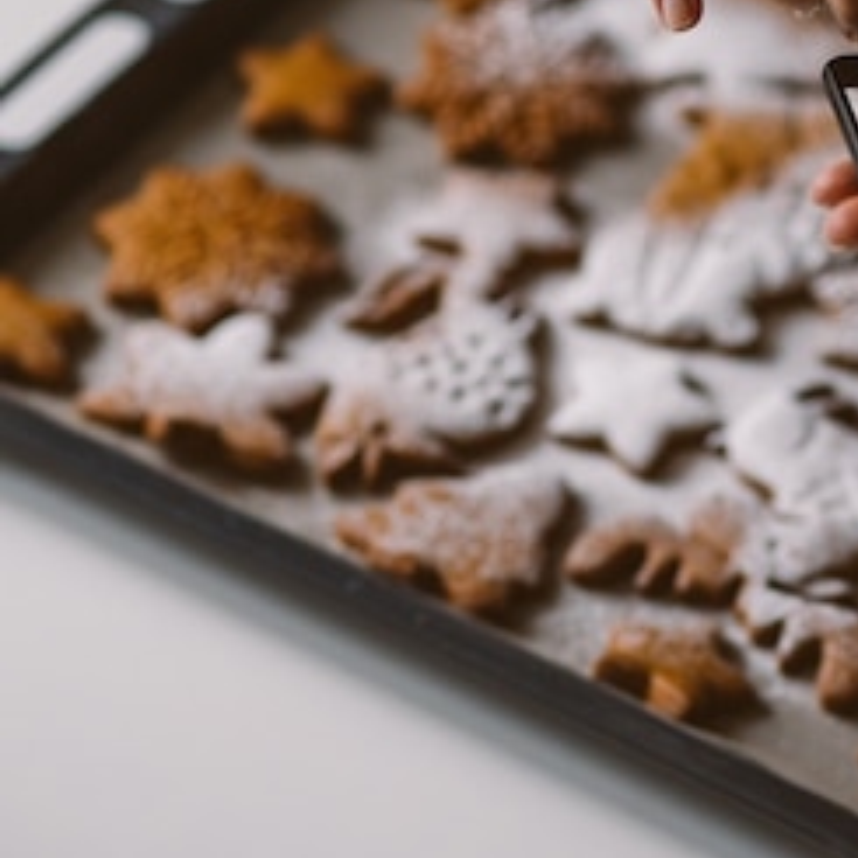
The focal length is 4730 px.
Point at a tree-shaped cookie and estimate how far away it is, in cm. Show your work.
Pixel: (464, 534)
Opposite edges: (341, 541), (555, 527)
Size in pixels = sqrt((555 - 341)^2 + (541 - 527)^2) = 214 px
Actual size: about 6.4 cm
Depth = focal length * actual size / size in pixels = 4730 * 6.4 / 214 = 141.5 cm
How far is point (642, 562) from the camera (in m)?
1.414
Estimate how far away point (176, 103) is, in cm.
156.8
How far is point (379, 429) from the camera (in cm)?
144.1
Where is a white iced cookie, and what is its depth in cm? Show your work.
Pixel: (716, 236)
Opposite edges: (614, 327), (828, 127)
Size in pixels = sqrt((828 - 614)^2 + (327 - 127)^2) = 293 px
Actual size: about 9.4 cm
Depth = focal length * actual size / size in pixels = 4730 * 9.4 / 293 = 151.7 cm
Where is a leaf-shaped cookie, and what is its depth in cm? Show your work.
Pixel: (208, 390)
Opposite edges: (82, 393), (316, 400)
Size in pixels = sqrt((316 - 82)^2 + (400 - 393)^2) = 234 px
Actual size: about 7.2 cm
Depth = focal length * actual size / size in pixels = 4730 * 7.2 / 234 = 145.5 cm
